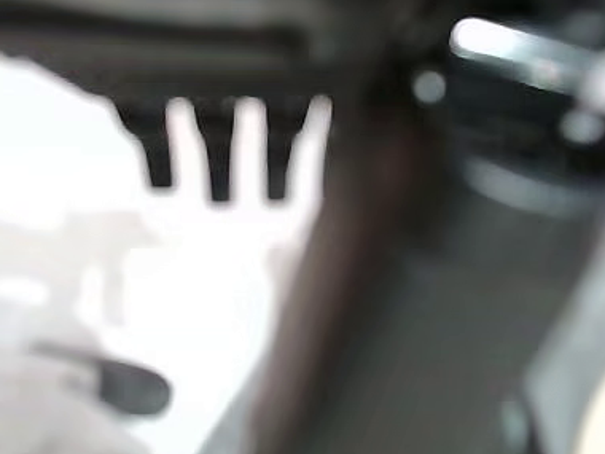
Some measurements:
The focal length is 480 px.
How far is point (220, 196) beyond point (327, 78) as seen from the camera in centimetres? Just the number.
11.5

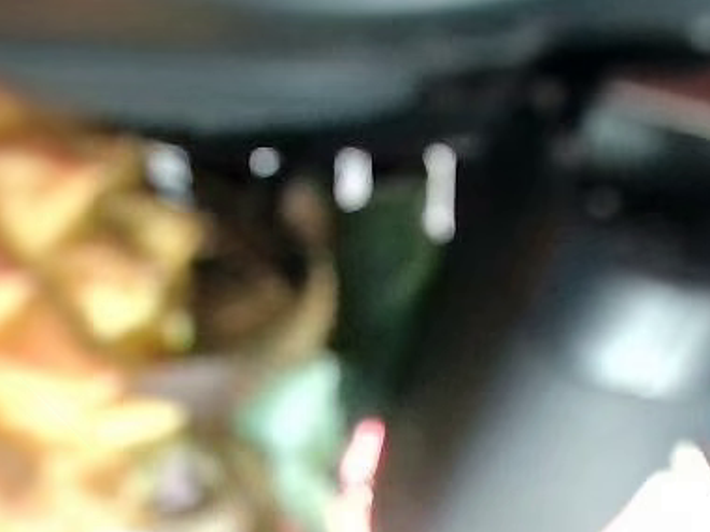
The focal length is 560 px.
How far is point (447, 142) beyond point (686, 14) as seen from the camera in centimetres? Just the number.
2.2

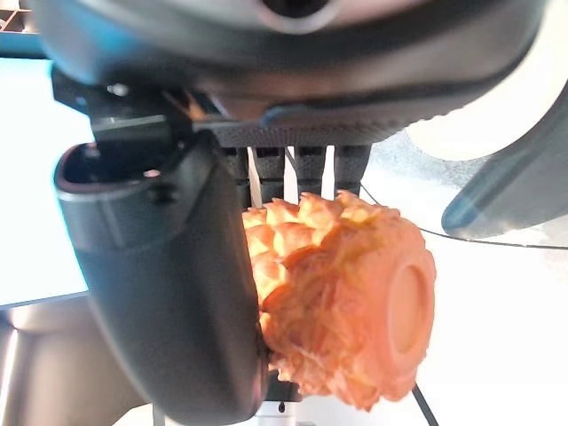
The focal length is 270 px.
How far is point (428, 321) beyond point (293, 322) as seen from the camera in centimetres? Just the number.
2.0

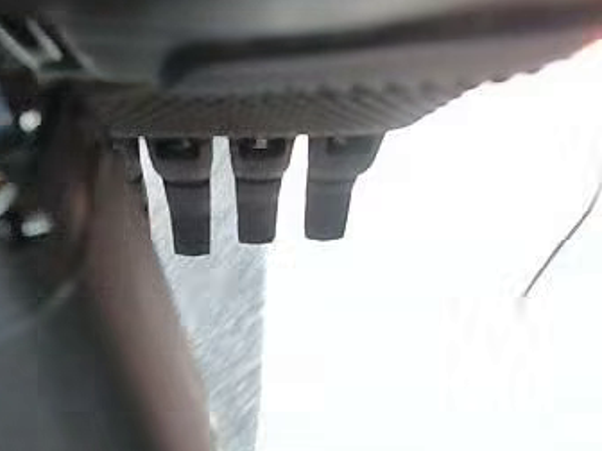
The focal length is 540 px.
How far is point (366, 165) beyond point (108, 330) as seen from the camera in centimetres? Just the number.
7.2

